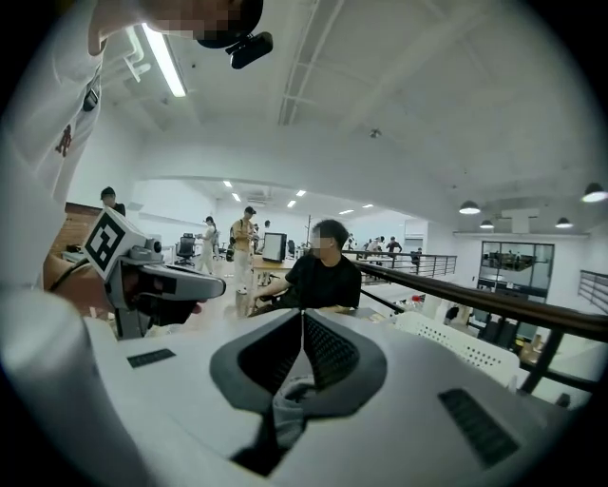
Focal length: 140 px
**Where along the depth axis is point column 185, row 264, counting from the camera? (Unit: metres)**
It's about 3.702m away.

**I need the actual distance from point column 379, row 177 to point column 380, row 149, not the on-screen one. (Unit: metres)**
0.645m or so.

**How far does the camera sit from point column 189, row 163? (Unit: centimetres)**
202.6cm from the camera.

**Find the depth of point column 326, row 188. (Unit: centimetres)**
Point column 326, row 188 sits about 273.0cm away.

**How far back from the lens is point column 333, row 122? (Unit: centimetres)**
I'd estimate 222.8cm.

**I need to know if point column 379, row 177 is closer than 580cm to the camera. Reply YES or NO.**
YES

